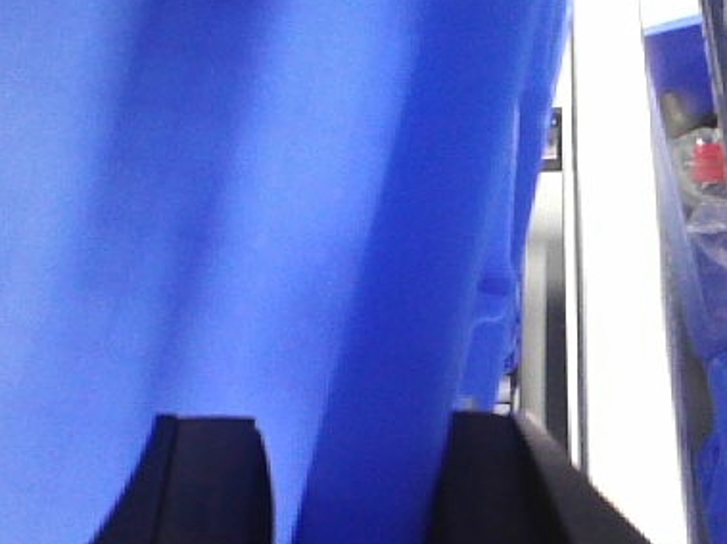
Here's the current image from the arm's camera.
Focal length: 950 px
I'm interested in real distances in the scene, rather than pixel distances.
Quick check: how far is the spot at pixel (6, 110) from the spot at pixel (451, 282)? Use a full sentence. The spot at pixel (6, 110) and the spot at pixel (451, 282) are 24.0 cm apart.
Quick check: how far is the spot at pixel (64, 418) from the spot at pixel (375, 460)? Use a full sentence. The spot at pixel (64, 418) and the spot at pixel (375, 460) are 19.7 cm apart.
Quick check: how far is the spot at pixel (94, 177) from the spot at pixel (292, 71)? Use a full sentence. The spot at pixel (94, 177) and the spot at pixel (292, 71) are 7.3 cm apart.
